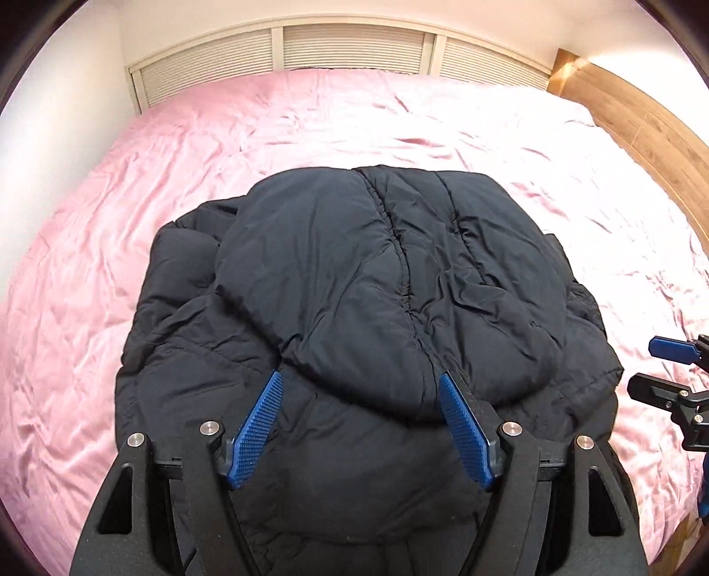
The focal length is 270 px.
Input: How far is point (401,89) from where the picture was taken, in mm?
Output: 676
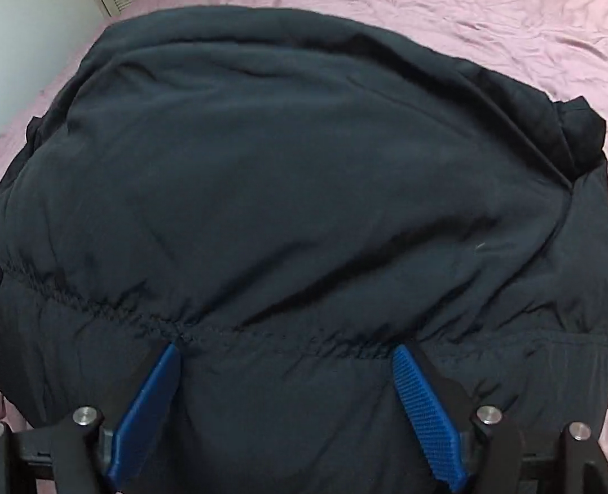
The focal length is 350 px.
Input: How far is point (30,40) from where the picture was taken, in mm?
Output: 811
